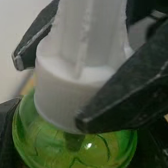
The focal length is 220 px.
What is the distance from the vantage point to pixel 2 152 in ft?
0.189

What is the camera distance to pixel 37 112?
0.064 m

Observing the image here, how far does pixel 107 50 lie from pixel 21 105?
0.033 meters

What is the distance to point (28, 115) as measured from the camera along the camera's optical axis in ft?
0.214

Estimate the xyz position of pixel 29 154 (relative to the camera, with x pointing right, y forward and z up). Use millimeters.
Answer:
(-16, 64, -21)

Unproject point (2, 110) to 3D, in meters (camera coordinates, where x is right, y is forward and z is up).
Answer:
(-0.028, 0.071, -0.009)

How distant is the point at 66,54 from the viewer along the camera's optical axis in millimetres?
55

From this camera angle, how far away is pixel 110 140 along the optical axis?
6.7cm

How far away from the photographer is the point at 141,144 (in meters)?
0.072

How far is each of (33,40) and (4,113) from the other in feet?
0.086

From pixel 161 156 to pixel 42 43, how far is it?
0.045 m

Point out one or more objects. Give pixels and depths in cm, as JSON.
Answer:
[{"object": "tall white ribbed cap", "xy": [64, 94], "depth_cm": 5.5}]

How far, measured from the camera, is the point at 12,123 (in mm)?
68

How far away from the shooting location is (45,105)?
5.9 cm

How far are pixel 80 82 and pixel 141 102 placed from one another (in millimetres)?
18
